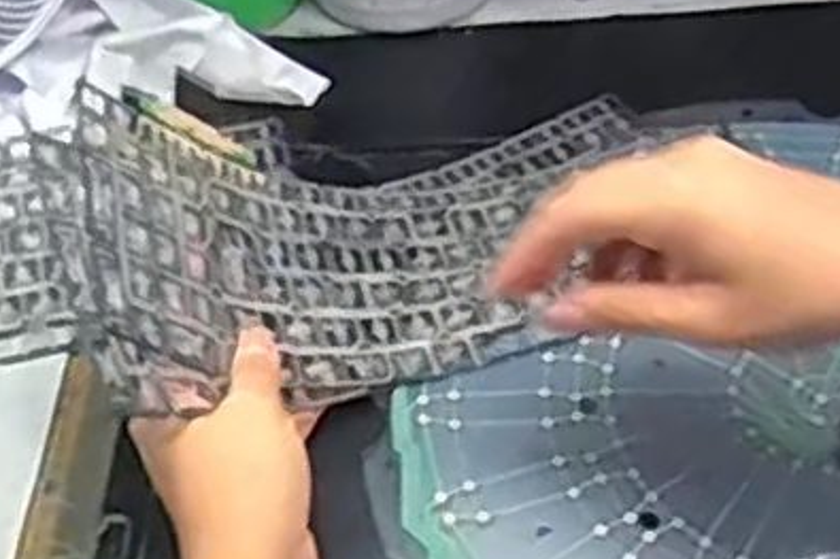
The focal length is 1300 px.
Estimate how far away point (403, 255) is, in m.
0.53
